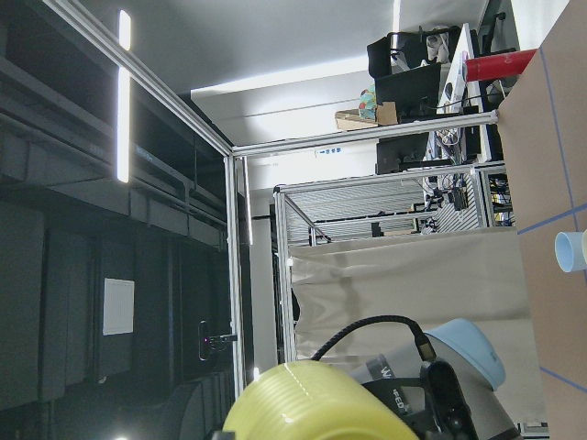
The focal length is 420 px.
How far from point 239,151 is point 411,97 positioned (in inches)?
44.52

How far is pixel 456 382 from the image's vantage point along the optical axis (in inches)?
12.93

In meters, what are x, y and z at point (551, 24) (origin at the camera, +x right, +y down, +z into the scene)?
(0.691, -0.523, 1.134)

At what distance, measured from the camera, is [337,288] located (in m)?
1.966

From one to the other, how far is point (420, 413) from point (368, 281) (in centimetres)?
163.5

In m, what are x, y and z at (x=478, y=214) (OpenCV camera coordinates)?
(0.840, -0.021, 1.939)

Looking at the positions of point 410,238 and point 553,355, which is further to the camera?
point 410,238

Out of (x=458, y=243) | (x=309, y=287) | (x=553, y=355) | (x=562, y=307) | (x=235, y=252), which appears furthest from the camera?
(x=309, y=287)

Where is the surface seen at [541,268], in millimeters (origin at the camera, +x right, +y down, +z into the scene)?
(666, 134, 1142)

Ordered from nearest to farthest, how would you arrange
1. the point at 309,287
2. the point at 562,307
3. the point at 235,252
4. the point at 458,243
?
the point at 562,307 → the point at 235,252 → the point at 458,243 → the point at 309,287

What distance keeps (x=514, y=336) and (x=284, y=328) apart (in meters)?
0.981

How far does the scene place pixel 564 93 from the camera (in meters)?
0.907

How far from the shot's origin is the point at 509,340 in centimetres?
176.4

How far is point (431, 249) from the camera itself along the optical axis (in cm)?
189.1

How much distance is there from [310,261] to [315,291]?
13.9cm

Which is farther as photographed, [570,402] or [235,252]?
[235,252]

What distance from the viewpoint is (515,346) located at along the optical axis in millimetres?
1753

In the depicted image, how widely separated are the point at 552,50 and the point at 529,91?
0.162 m

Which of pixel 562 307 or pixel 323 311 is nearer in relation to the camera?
pixel 562 307

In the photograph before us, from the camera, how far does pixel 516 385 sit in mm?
1729

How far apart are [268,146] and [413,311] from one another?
3.255ft

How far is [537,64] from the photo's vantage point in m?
1.029

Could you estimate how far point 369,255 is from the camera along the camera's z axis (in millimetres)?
1949
